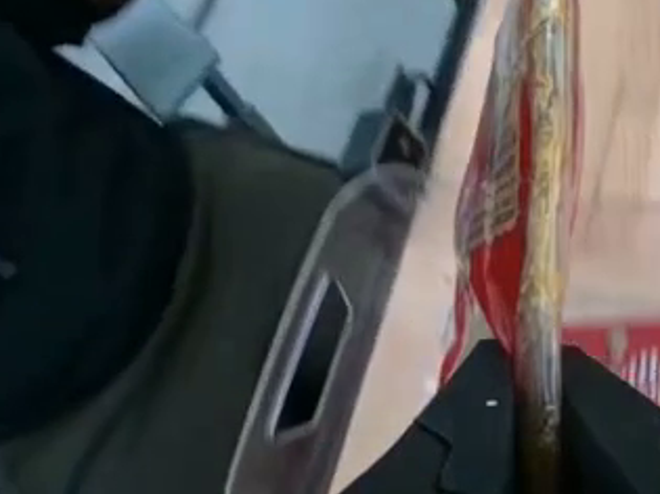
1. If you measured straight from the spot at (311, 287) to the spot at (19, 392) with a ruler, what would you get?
45 centimeters
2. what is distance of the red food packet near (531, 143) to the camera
10 centimeters
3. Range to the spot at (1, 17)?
66 centimeters
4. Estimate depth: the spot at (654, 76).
36 centimeters
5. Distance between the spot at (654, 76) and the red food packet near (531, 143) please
32 centimeters
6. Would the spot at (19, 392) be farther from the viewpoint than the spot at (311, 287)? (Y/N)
Y
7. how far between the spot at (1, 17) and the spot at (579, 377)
70 centimeters
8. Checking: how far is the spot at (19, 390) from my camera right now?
66 centimeters
